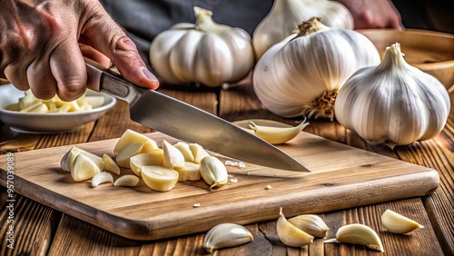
Query: hey which is further back, the knife or the peeled garlic clove at (357, 236)
Result: knife
Query: hey which is further back, point (433, 87) or point (44, 199)
Result: point (433, 87)
Query: the depth at point (260, 81) in centimeters? Just the number.
Result: 93.7
Query: the depth at point (265, 80) in centimeters? Just the number.
Result: 92.7
